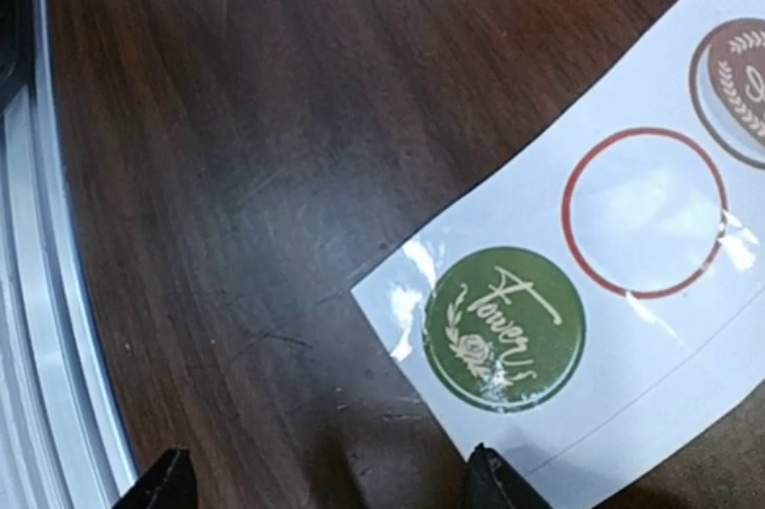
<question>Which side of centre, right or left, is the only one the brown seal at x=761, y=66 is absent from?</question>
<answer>left</answer>
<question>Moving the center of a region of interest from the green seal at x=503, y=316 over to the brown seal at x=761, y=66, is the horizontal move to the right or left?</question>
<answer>right</answer>
